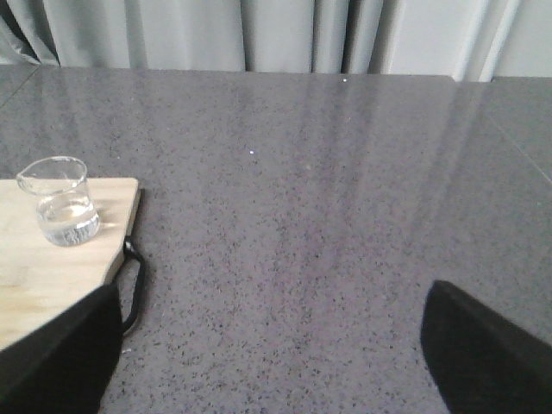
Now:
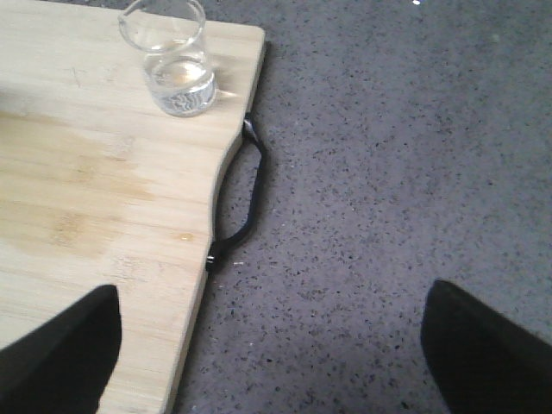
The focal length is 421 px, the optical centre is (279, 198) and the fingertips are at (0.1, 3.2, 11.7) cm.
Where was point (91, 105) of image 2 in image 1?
out of view
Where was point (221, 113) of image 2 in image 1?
[104, 238]
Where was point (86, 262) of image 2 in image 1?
out of view
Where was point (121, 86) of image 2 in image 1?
[15, 232]
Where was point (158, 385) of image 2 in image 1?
out of view
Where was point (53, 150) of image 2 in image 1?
out of view
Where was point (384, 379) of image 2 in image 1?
[256, 410]
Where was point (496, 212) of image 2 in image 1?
[323, 274]
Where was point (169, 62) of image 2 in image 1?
[59, 207]
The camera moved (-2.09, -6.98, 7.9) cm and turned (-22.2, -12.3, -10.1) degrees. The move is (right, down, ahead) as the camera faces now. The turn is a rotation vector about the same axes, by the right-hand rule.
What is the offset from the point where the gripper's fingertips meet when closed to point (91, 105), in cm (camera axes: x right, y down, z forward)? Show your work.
Match in image 1: out of view, so can't triangulate
Estimated depth ~ 28.8 cm
Right of the camera ~ -12.7 cm
Down from the camera ~ -6.3 cm
From the fingertips = (right, down, depth) - fingertips = (-12.7, -6.3, 28.8) - (0.1, 3.2, 11.7) = (-12.8, -9.5, 17.1) cm
Between the fingers? no
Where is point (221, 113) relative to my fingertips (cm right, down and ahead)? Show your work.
Match in image 1: (104, 238)
Lens distortion: small
With the camera's turn undone = (104, 238) rotated by (22.2, 12.3, 10.1) degrees = (207, 50)
Disparity in y = 50 - 113 = -63 px
Pixels from centre = 50 - 198 = -148 px
Depth = (focal length * move down - pixels from centre * move ahead) / disparity = (421 * (-6.98) - (-148) * 7.9) / (-63) = (-2938.58 - (-1169.2)) / (-63) = -1769.38 / (-63) = 28.1 cm
Right of the camera = (x - centre x) * depth / focal length = (221 - 279) * 28.1 / 421 = -3.9 cm
Down from the camera = (y - centre y) * depth / focal length = (113 - 198) * 28.1 / 421 = -5.7 cm
From the fingertips = (right, down, depth) - fingertips = (-3.9, -5.7, 28.1) - (0.1, 3.2, 11.7) = (-4.0, -8.9, 16.4) cm
Between the fingers? no
